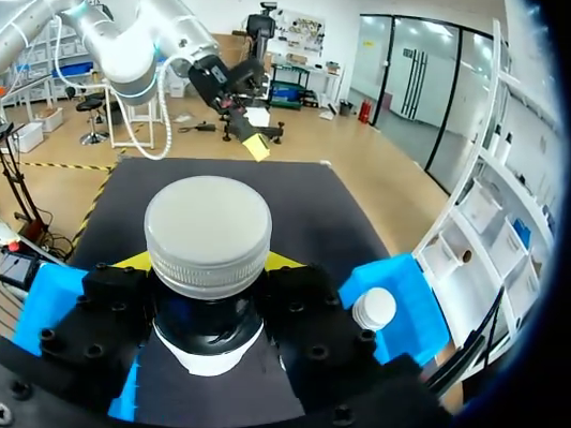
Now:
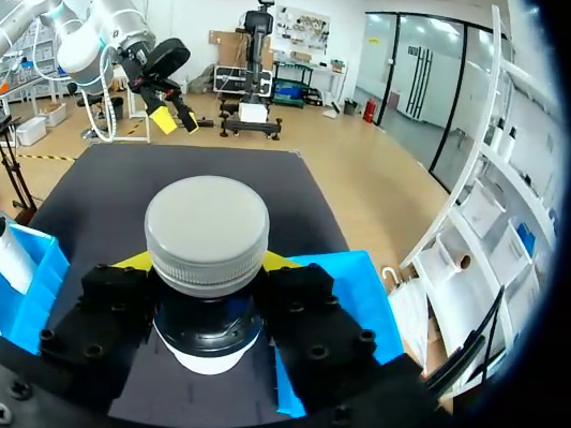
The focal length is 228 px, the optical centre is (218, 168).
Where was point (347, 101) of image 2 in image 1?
[343, 102]
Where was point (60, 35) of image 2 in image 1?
[90, 37]
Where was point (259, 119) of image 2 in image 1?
[262, 123]
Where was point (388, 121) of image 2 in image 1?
[382, 121]
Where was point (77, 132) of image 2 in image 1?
[76, 137]
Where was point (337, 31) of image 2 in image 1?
[333, 33]
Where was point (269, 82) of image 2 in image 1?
[267, 84]
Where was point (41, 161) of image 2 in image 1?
[40, 169]
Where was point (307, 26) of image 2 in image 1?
[303, 28]
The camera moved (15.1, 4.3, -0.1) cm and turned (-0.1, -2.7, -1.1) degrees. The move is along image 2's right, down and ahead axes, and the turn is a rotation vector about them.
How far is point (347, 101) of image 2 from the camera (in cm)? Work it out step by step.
Match in image 1: (343, 102)
Lens distortion: too large to triangulate
Depth by eye: about 358.9 cm
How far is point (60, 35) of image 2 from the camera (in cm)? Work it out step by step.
Match in image 1: (90, 37)
Lens distortion: too large to triangulate
Depth by eye: about 42.4 cm
